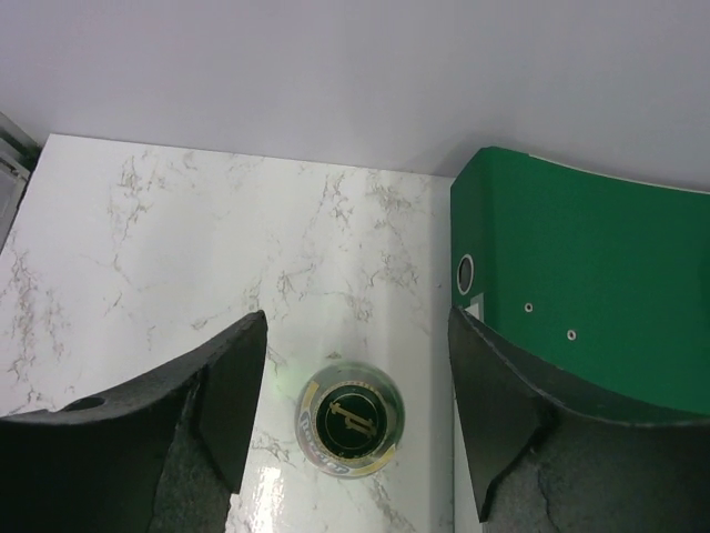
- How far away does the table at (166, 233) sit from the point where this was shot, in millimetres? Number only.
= 372
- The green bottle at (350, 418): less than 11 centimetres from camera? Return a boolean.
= false
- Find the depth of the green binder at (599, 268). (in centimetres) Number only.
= 30.4
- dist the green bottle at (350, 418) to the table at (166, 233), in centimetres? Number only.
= 28.7
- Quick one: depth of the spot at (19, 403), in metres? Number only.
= 0.325
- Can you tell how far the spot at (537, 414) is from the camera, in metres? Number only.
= 0.074
